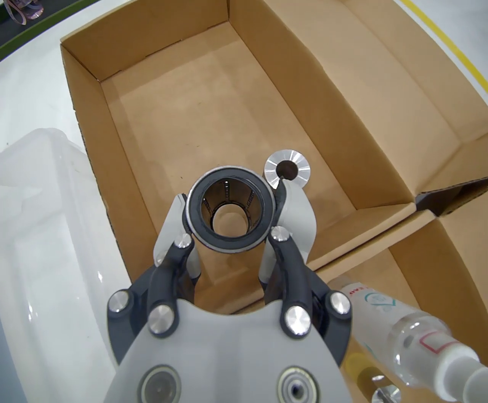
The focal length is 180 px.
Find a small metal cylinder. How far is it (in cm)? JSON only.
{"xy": [287, 164], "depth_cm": 15.4}
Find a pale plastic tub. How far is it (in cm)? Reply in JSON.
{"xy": [61, 266], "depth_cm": 20.2}
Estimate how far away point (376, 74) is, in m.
0.176
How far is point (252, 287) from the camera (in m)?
0.132
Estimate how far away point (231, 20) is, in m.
0.240
